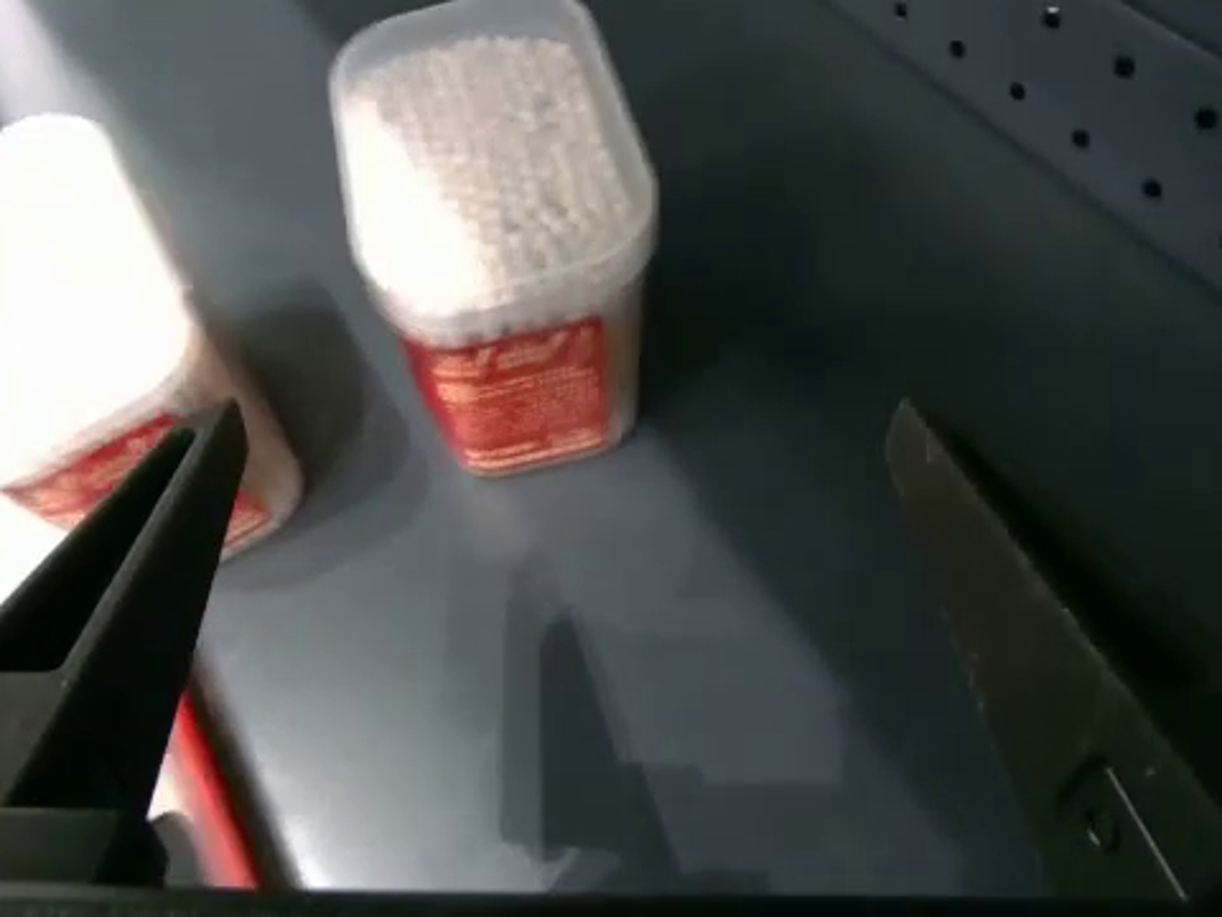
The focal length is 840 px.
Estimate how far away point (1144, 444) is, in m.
0.205
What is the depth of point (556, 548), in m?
0.216
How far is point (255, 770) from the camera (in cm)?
20.6
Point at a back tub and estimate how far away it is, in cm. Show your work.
Position in the image: (500, 230)
Endpoints: (359, 269), (658, 194)
Size in the image = sqrt((658 - 359)**2 + (269 - 194)**2) = 308 px
Actual size ~ 6.6 cm
Depth = focal length * actual size / size in the image = 840 * 6.6 / 308 = 18.0 cm
